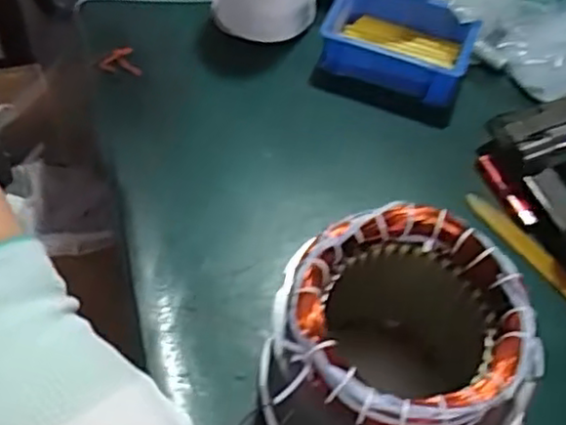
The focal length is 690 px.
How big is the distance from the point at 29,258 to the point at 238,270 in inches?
13.84

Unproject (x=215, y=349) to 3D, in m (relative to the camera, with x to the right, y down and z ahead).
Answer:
(-0.055, 0.110, 0.557)

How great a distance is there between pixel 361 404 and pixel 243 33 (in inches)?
18.60

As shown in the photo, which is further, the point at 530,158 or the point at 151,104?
the point at 151,104

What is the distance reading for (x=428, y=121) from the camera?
2.269 feet

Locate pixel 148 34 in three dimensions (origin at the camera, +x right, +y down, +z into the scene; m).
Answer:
(-0.143, -0.189, 0.731)

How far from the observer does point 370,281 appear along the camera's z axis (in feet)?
1.720

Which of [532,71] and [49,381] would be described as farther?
[532,71]

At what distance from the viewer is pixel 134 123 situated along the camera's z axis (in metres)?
0.683

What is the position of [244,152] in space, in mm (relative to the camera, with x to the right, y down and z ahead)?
(-37, -57, 666)

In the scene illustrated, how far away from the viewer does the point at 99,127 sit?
0.682 m

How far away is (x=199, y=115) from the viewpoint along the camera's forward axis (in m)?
0.685

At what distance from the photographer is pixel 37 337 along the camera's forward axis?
0.775ft

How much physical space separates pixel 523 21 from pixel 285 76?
24.3 cm

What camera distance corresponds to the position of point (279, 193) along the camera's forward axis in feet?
2.131

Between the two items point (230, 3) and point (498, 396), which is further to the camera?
point (230, 3)

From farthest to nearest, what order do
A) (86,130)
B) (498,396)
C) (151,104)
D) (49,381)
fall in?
(86,130)
(151,104)
(498,396)
(49,381)

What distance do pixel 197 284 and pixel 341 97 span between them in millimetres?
251

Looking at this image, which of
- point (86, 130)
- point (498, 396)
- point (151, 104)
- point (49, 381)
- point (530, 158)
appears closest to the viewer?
point (49, 381)

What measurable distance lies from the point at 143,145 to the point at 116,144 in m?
0.027

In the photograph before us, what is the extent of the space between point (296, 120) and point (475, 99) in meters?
0.183

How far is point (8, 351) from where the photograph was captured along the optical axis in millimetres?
231

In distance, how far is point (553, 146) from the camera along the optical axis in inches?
24.55
